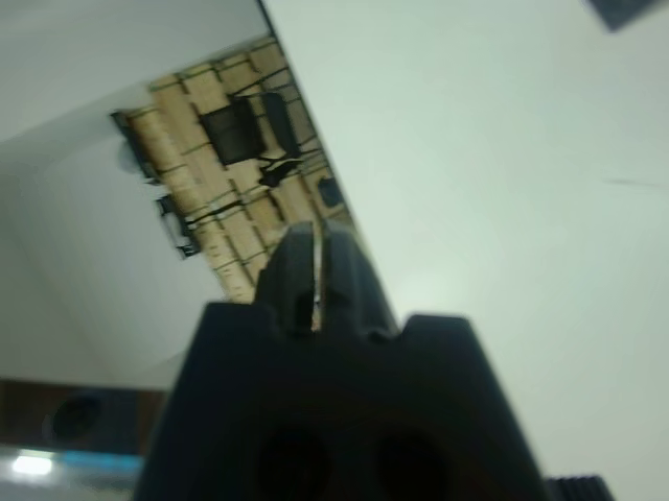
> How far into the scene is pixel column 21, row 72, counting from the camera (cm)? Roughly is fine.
198 centimetres.
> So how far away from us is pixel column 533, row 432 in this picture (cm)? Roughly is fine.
40 centimetres.
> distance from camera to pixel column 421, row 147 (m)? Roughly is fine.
0.34 metres.
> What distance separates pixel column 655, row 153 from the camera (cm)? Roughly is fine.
16 centimetres.
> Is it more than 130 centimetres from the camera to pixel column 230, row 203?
Yes.
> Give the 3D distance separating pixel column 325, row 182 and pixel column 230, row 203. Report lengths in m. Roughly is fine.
0.95 metres.
